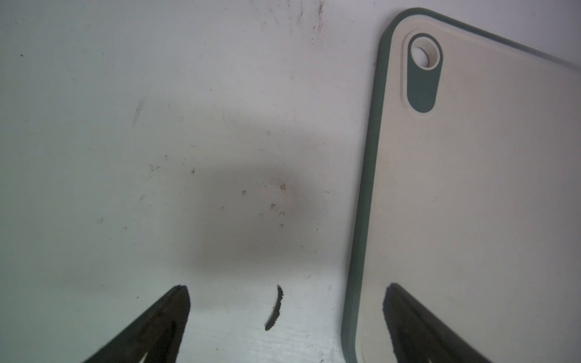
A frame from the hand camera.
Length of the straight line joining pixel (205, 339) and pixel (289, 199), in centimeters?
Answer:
Approximately 9.7 cm.
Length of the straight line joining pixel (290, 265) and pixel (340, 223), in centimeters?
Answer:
Approximately 4.5 cm.
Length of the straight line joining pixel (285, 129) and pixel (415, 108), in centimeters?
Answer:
Approximately 10.8 cm.
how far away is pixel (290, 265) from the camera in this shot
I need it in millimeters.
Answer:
It's about 139 mm away.
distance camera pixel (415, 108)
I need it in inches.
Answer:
Close to 6.4 in.
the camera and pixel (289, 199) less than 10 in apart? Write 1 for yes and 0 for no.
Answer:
1
